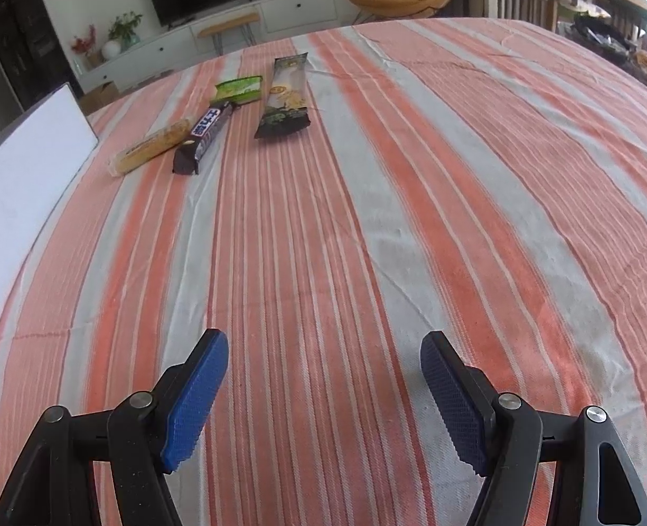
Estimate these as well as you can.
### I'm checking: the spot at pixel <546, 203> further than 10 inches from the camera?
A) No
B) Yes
A

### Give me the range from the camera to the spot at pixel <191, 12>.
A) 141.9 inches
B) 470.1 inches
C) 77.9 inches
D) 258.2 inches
C

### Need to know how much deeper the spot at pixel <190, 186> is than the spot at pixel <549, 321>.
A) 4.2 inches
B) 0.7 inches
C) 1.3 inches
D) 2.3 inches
A

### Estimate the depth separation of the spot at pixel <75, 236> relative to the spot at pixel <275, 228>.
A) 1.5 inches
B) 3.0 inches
A

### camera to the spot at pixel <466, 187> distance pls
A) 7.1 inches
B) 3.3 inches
A

